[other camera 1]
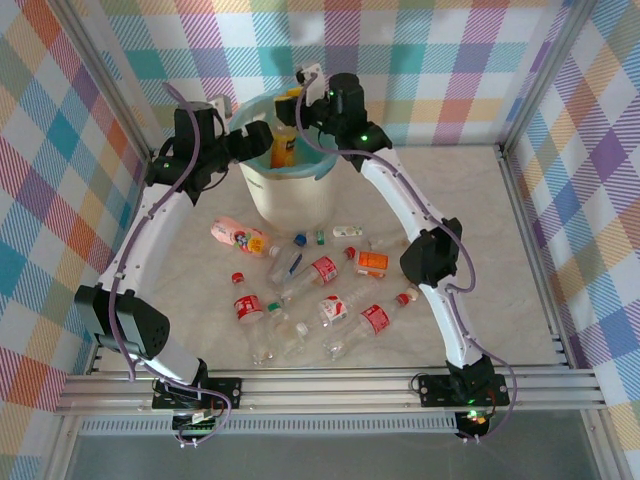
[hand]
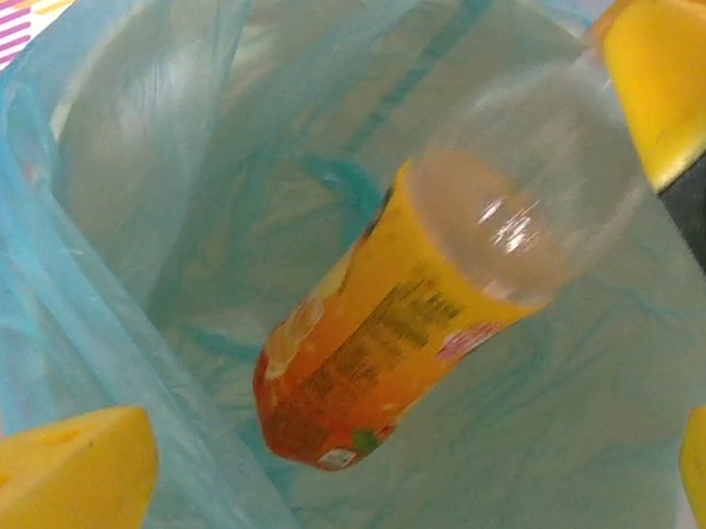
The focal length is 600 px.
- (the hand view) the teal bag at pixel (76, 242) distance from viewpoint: 11.2 centimetres
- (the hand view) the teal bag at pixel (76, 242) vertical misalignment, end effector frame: Up 1.8 centimetres
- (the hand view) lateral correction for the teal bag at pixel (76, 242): Left
